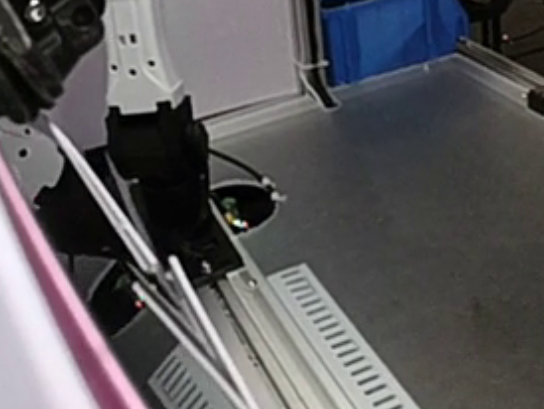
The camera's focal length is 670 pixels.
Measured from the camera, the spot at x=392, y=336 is 53 cm away.
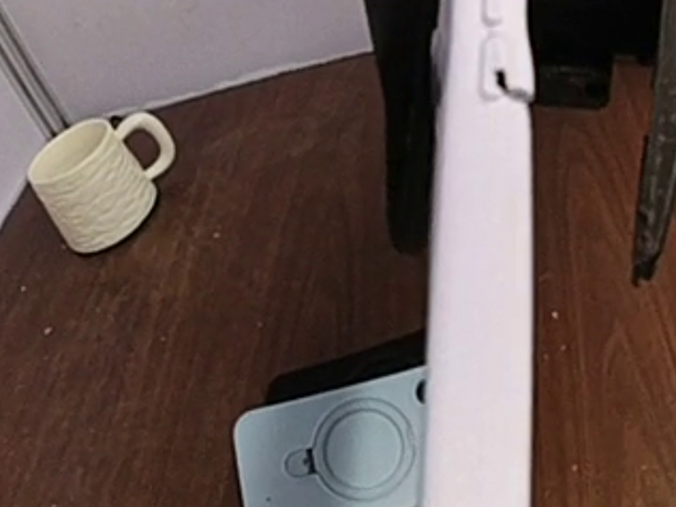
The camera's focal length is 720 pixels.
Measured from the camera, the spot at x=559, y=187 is 49 cm away.
